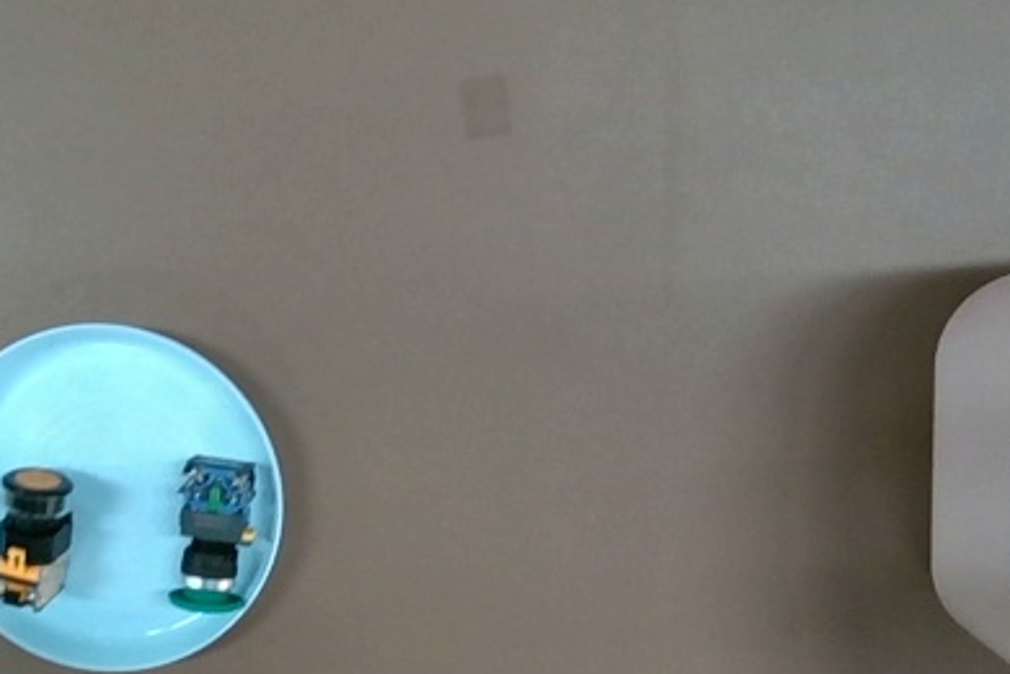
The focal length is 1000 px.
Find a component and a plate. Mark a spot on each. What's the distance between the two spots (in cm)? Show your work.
Component: at (32, 548), depth ≈ 50.5 cm
Plate: at (107, 406), depth ≈ 52.6 cm
Difference in the image plane ≈ 8.0 cm
Depth difference = 52.6 − 50.5 = 2.1 cm
Distance = √(difference in the image plane² + depth difference²) = √(8.0² + 2.1²) = 8.3 cm
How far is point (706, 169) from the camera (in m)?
0.51
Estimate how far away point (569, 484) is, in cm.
53.8
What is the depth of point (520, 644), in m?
0.55
